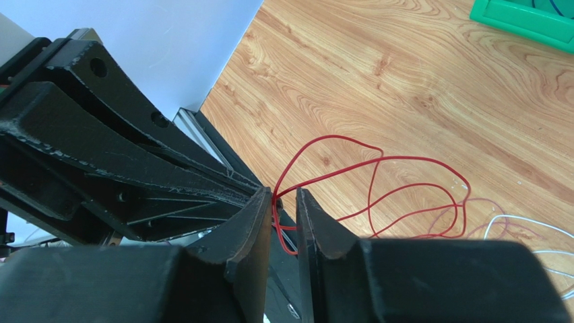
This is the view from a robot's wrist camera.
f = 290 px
Fingertips to the green plastic bin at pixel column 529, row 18: how far?

roughly 35.5 cm

